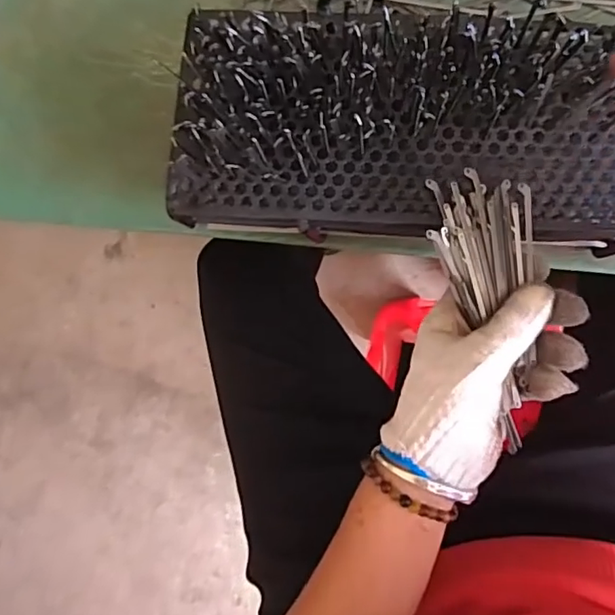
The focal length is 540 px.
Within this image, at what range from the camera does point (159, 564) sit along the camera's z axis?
3.895 feet

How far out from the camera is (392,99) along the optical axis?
1.105 ft

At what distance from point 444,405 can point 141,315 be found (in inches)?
36.85

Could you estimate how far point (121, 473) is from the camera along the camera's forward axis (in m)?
1.142

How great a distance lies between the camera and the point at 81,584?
119.8cm

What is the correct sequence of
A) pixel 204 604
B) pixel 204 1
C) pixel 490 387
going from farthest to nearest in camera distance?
pixel 204 604, pixel 204 1, pixel 490 387

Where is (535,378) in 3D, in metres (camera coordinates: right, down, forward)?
(0.132, 0.039, 0.307)

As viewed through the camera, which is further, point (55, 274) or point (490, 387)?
point (55, 274)

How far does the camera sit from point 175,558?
1157 mm

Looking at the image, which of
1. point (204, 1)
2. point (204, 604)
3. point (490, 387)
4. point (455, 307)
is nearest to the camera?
point (490, 387)

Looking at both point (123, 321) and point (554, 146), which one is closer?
point (554, 146)

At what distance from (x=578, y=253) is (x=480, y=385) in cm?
17.0

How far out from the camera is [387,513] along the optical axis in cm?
30.4

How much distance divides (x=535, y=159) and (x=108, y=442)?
1.043 meters

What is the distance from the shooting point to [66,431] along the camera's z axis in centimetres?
114.7

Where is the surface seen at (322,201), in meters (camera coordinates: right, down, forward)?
(0.011, -0.070, 0.345)

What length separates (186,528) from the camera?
1133 mm

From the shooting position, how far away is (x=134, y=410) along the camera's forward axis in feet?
3.716

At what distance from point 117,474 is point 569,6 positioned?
1.092 metres

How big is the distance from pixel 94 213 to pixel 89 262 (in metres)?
0.726

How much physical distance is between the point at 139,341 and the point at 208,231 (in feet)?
2.479

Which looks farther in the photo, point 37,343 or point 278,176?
point 37,343

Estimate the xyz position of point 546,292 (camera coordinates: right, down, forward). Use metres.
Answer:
(0.138, -0.009, 0.299)
